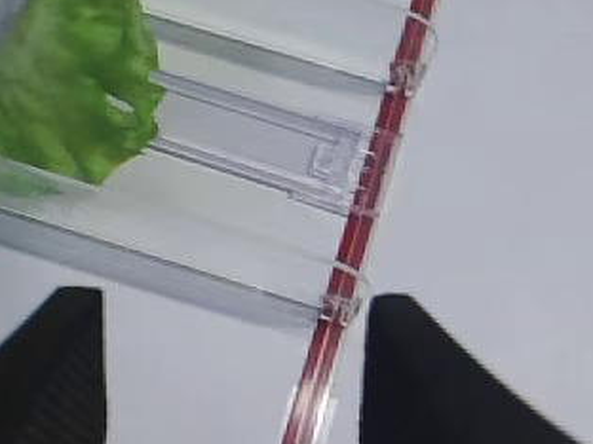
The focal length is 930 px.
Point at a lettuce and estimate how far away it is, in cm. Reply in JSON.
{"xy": [65, 99], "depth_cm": 33.2}
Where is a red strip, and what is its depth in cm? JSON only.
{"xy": [358, 234], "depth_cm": 37.1}
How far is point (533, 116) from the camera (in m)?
0.401
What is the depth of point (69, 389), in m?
0.097
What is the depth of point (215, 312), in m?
0.354
